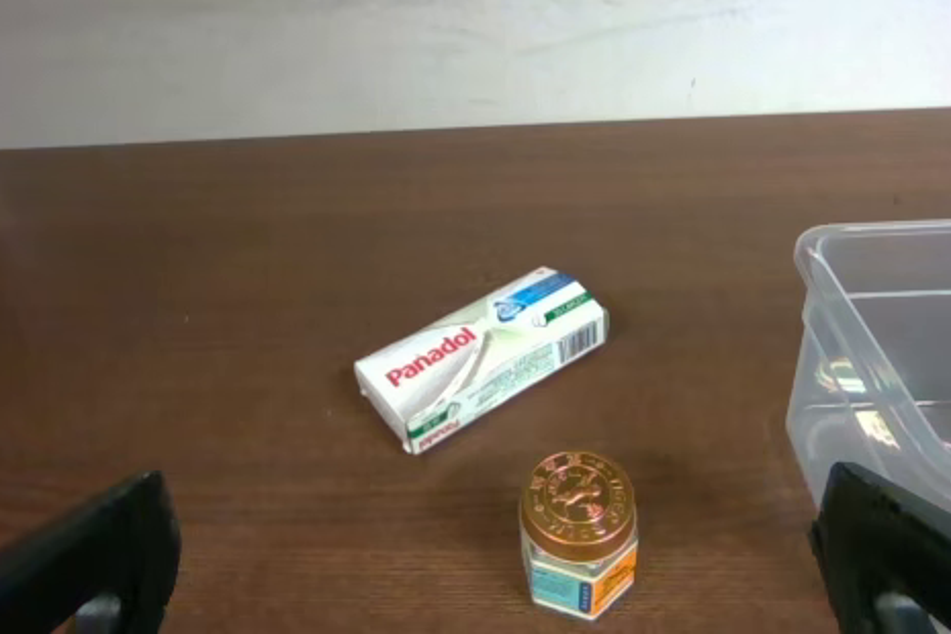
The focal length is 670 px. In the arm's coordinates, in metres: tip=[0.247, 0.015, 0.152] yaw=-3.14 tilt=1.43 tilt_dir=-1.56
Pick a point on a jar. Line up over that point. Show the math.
Jar: pixel (575, 500)
Where the gripper would land: below the picture
Error right in the picture ~ 0.019 m
Error up in the picture ~ 0.082 m
Picture right, in the arm's axes = (cos(yaw), sin(yaw)) = (cos(-3.14), sin(-3.14)) = (-1.000, -0.002)
Picture up, in the arm's axes = (-sin(yaw), cos(yaw)) = (0.002, -1.000)
Move = error right * picture right + error up * picture up = 0.019 * (-1.000, -0.002) + 0.082 * (0.002, -1.000) = (-0.019, -0.082) m
Target = tip + move = (0.247, 0.015) + (-0.019, -0.082) = (0.228, -0.067) m
Length of the move = sqrt((-0.019)**2 + (-0.082)**2) = 0.084 m
Lined up already (within 0.02 m)? 0.084 >= 0.02, so no
